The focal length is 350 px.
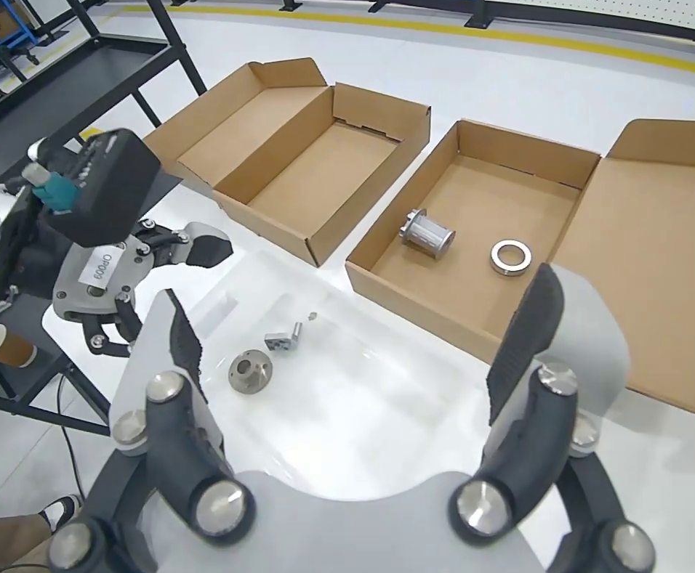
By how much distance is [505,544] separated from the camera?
5.8cm

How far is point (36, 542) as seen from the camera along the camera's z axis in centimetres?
81.6

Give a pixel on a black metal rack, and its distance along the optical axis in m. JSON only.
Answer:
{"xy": [60, 64], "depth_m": 0.797}

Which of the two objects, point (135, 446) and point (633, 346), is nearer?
point (135, 446)

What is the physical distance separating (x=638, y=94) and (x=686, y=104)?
13.4 centimetres

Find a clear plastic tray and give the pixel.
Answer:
(381,393)

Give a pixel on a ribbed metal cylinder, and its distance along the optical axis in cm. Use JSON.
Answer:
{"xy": [429, 234], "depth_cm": 43.9}

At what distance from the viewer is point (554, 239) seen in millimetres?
436

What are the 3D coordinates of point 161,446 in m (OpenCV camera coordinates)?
(-0.036, 0.032, 0.073)

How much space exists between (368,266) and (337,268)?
0.154 feet

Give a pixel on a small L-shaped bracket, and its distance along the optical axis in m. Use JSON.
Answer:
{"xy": [284, 336], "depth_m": 0.449}

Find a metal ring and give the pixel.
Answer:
(510, 258)

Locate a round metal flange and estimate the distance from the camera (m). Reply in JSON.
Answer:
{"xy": [251, 372], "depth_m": 0.437}

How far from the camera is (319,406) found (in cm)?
41.8

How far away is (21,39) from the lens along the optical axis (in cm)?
298.0

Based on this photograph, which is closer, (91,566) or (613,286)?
(91,566)

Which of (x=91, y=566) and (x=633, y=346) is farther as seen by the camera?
(x=633, y=346)

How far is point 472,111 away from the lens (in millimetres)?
1044

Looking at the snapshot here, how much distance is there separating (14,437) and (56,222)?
1340 mm

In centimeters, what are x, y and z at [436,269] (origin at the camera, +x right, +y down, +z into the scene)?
(11.2, -1.7, 45.8)

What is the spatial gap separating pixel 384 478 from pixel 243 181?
472 millimetres

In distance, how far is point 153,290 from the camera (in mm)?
543

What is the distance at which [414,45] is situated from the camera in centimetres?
134.8
